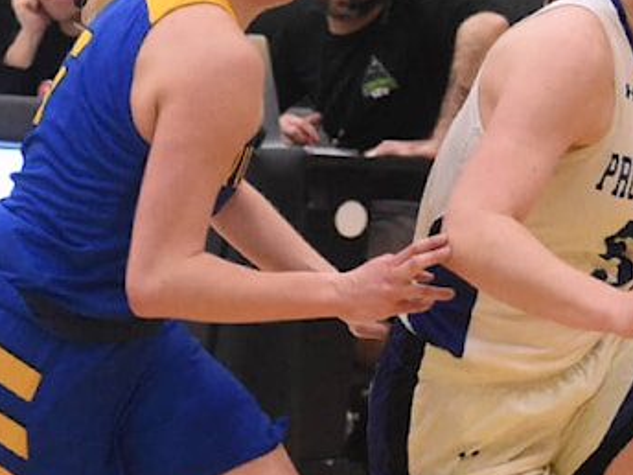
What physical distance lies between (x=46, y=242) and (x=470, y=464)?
81cm

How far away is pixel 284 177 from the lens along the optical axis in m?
13.8

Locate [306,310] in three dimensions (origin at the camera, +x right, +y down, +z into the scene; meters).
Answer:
(-0.01, 0.10, 6.09)

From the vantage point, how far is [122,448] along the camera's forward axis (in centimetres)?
660

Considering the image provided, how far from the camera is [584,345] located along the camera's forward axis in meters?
6.88

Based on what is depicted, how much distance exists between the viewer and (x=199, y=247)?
20.6 feet

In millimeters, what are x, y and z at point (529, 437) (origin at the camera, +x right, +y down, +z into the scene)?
(320, 300, 6901)

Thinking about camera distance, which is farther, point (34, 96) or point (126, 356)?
point (34, 96)

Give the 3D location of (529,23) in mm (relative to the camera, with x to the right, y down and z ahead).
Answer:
(313, -316, 6772)

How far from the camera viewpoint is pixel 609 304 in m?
6.00

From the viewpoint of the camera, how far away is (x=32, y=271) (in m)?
6.53

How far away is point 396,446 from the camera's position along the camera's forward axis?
23.2ft

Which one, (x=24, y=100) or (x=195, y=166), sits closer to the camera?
(x=195, y=166)

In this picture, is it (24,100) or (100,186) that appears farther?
(24,100)

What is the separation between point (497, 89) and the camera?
6.71 meters

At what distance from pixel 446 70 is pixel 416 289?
897 centimetres

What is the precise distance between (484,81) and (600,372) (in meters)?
0.48

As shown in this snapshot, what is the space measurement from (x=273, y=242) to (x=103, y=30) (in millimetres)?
635

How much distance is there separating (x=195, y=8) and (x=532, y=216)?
67 centimetres

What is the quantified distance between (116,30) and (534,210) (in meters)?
0.71

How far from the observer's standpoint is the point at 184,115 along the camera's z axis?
626cm
